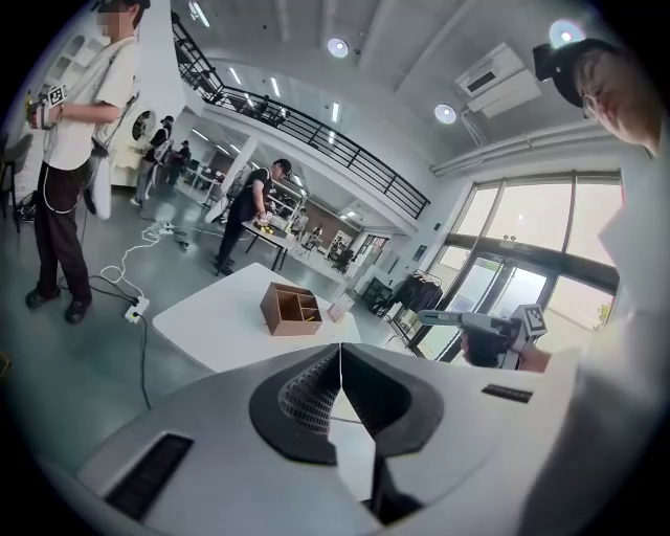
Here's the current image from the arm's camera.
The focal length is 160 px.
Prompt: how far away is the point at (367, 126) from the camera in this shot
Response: approx. 3.68 m

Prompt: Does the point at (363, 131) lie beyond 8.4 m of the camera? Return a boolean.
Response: false

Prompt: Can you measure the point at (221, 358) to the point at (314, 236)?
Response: approx. 5.27 m

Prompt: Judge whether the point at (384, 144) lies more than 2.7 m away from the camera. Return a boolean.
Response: true

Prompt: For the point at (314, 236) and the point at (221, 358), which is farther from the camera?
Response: the point at (314, 236)

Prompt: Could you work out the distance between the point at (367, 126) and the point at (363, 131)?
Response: approx. 0.23 m

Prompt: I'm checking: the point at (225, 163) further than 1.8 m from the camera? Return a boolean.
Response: true

